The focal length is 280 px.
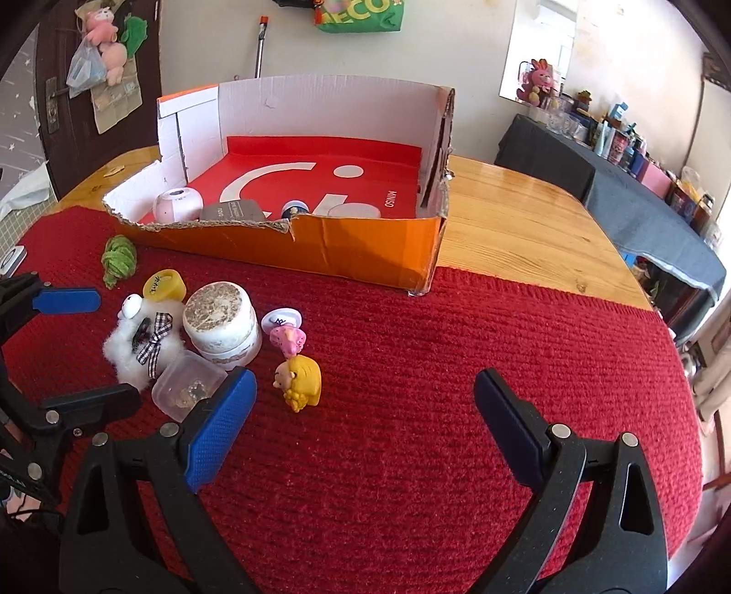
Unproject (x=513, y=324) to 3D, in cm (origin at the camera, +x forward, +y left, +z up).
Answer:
(15.4, -9.1, -2.0)

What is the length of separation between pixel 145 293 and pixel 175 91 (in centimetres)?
165.8

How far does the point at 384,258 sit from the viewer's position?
14.7cm

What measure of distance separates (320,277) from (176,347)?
94 millimetres

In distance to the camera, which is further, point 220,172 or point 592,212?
point 592,212

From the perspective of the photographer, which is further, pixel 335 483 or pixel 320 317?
pixel 320 317

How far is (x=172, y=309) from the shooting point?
0.13 m

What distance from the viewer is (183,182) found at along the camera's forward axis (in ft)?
0.87

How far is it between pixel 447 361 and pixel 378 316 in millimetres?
45

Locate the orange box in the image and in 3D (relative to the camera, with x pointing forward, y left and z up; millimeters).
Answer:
(366, 247), at (141, -1, 22)

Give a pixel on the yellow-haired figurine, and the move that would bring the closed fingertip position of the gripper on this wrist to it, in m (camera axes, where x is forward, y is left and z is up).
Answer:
[299, 379], offset (-0.020, 0.027, 0.001)

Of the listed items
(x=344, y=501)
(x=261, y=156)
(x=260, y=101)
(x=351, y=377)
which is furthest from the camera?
(x=261, y=156)

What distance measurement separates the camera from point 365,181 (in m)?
0.28

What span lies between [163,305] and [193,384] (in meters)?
0.06

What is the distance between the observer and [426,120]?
0.26 meters

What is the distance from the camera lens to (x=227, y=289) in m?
0.12

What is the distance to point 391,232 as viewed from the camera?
5.22 inches

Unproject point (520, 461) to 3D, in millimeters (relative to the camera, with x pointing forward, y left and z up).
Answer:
(62, -46, -50)

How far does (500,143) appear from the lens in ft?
3.45
